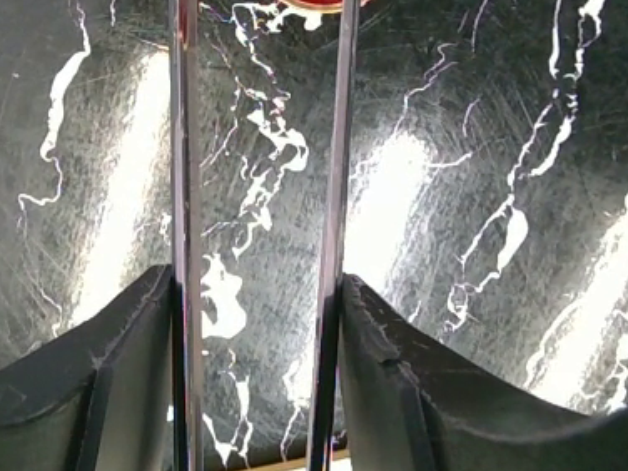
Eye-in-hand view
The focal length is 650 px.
Need depth of the surface at (172,169) from the camera. Reply in plain English.
=> Seen from the camera, the surface at (172,169) lies at a depth of 26.6 cm.
What's the distance from my viewpoint to the surface at (9,271)? Reply in plain English.
=> In this image, the depth of the surface at (9,271) is roughly 28.1 cm.
please estimate depth for the surface at (162,391)
Reply in plain English.
=> The distance from the camera to the surface at (162,391) is 12.9 cm.
Need to know how much deeper the surface at (510,224) is than the surface at (139,428). Reply in plain English.
=> From the viewpoint, the surface at (510,224) is farther than the surface at (139,428) by approximately 17.5 cm.
